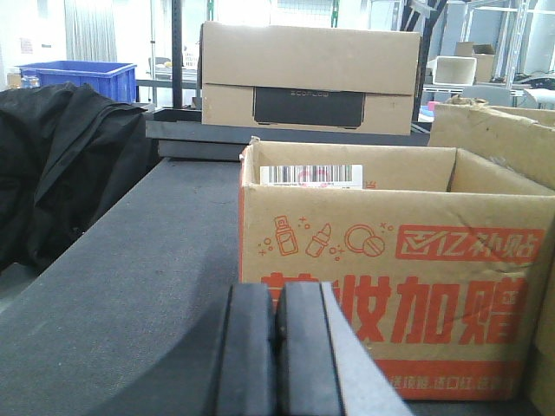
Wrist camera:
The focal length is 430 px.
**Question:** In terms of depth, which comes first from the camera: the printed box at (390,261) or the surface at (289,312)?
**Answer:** The nearer one is the surface at (289,312).

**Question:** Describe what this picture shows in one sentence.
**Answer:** A dark gripper points toward an open cardboard box with red Chinese printing on a dark surface, with more boxes, a blue crate and black sheeting around it.

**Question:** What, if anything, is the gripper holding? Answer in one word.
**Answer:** Nothing

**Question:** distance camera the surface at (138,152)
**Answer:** 98.7 cm or so.

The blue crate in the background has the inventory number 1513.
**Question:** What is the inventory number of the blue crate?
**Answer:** The blue crate's inventory number is 1513.

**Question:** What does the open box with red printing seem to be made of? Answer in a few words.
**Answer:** Brown corrugated cardboard

